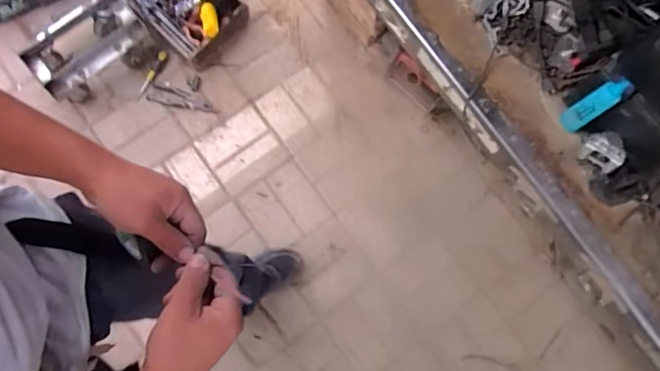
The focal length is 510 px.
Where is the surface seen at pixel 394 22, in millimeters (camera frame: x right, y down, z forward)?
(156, -393, 1231)

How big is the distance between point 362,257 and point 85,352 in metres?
0.867

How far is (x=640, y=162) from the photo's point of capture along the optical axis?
109.8 centimetres

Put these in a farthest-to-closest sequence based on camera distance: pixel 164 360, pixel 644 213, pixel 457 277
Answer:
pixel 457 277 > pixel 644 213 > pixel 164 360

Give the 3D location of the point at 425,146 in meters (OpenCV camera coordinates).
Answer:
(0.266, -0.108, 1.424)

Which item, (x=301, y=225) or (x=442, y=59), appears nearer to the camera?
(x=442, y=59)

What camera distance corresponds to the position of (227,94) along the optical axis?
1439mm

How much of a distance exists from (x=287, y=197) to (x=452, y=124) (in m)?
0.502

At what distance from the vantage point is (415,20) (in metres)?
1.175

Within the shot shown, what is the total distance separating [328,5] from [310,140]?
0.415 metres

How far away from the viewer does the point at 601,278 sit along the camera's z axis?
1106 mm

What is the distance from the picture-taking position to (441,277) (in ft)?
4.389

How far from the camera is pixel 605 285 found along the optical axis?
3.626 ft

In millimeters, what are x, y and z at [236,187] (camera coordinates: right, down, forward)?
(-253, 7, 1388)

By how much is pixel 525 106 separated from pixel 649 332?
1.783 feet

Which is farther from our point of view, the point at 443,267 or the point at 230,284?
the point at 443,267

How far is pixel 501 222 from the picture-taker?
137.0 centimetres

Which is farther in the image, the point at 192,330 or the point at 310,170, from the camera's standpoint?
the point at 310,170

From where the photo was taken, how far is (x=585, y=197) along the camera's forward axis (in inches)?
43.64

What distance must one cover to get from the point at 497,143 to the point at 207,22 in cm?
82.9

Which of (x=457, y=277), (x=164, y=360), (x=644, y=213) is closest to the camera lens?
(x=164, y=360)

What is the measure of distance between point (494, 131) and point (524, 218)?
1.155 ft

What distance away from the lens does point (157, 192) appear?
46.4cm
